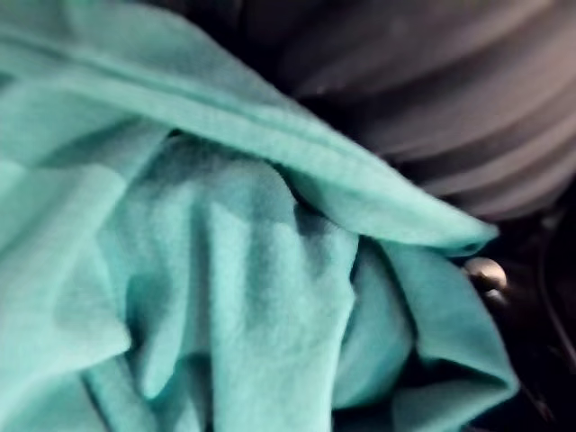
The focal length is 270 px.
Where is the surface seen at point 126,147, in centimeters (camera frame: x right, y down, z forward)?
(-3.7, -1.7, 6.0)

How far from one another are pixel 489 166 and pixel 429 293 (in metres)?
0.03

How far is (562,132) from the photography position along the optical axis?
0.06 meters

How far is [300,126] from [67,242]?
0.05 m

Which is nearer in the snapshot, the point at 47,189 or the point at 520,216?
the point at 47,189

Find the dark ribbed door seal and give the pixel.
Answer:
(504,136)

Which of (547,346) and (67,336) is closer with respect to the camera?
(67,336)

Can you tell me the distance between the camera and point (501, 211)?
7.4cm

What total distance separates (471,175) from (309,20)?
0.160 feet

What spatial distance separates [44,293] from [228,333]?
1.39 inches

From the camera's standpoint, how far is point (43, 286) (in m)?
0.05

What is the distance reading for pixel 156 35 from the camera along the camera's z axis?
55 millimetres

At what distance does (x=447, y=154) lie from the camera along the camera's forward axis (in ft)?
0.20

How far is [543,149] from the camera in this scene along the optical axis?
0.06 m

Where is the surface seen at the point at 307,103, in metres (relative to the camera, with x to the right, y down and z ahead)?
(0.003, -0.027, 0.060)

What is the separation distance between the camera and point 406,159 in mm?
64

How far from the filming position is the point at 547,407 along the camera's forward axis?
0.09m
